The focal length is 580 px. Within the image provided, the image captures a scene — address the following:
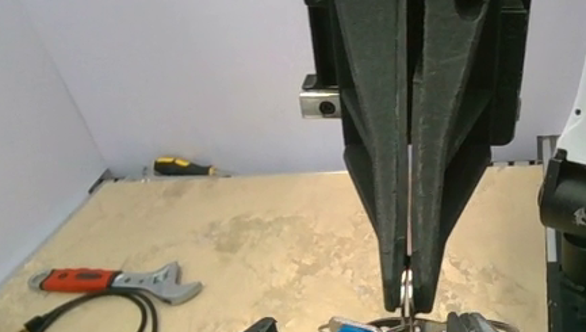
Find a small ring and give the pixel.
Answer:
(408, 290)

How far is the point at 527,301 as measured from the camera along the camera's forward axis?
55.6 cm

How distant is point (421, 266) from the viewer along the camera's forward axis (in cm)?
14.1

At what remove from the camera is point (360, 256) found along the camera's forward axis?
693 mm

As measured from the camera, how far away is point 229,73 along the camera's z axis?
913 millimetres

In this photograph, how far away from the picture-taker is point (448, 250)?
0.659m

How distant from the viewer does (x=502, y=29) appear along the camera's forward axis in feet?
0.561

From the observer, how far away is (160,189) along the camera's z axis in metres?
0.974

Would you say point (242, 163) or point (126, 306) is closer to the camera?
point (126, 306)

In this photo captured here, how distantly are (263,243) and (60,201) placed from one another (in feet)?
1.310

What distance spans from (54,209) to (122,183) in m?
0.106

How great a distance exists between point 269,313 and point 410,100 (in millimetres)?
533

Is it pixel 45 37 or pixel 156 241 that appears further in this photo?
pixel 45 37

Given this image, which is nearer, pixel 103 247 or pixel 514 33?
pixel 514 33

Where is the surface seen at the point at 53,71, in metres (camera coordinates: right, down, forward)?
(-0.367, -0.144, 1.014)

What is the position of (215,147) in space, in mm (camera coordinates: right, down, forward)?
(-121, -28, 1002)

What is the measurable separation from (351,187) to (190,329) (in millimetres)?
298

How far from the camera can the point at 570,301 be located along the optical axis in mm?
523
